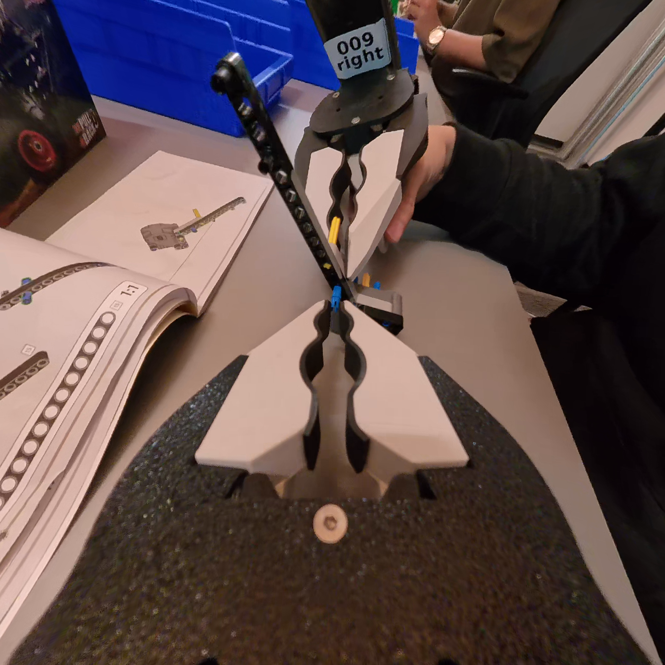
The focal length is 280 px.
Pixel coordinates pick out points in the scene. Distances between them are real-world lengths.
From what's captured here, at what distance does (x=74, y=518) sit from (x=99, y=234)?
19.8 centimetres

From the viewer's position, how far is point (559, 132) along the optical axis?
2982 mm

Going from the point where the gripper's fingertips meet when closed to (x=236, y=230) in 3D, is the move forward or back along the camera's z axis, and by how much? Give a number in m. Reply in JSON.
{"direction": "forward", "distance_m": 0.101}

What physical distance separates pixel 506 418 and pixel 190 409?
0.207 meters

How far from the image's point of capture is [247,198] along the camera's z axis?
0.284 m

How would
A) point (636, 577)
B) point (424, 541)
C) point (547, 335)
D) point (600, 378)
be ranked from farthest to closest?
1. point (547, 335)
2. point (600, 378)
3. point (636, 577)
4. point (424, 541)

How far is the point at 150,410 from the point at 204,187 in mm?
227

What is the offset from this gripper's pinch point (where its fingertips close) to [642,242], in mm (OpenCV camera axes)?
(277, -66, 97)

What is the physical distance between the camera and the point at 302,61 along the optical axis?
529 mm

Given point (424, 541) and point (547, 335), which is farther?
point (547, 335)

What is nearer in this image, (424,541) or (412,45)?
(424,541)

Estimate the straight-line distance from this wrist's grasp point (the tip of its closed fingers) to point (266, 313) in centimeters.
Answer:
7.6

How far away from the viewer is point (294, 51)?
51.7 cm

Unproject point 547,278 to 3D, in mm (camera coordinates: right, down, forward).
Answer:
(233, -58, 303)

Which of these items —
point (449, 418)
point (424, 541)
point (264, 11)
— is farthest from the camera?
point (264, 11)

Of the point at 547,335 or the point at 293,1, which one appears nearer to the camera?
the point at 547,335

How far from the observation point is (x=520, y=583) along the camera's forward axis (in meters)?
0.043

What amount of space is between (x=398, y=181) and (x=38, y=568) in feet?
0.816

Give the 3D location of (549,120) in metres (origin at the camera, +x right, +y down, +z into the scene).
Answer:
(2.262, -2.215, 2.913)

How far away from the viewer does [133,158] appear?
0.288m

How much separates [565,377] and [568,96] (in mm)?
4002

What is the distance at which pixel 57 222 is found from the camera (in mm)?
220

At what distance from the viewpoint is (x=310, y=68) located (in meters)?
0.533

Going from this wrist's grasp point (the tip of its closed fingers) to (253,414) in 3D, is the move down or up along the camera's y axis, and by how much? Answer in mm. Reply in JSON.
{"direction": "down", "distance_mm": 37}

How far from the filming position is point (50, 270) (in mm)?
148

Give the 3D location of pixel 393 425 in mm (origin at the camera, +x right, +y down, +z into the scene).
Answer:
(16, 24, 73)

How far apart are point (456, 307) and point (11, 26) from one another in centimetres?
39.3
